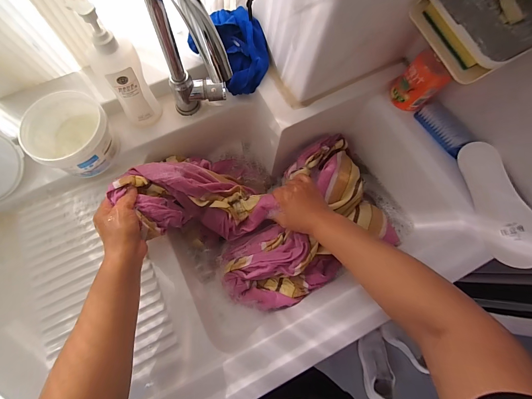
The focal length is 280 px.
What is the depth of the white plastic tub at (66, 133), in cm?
48.0
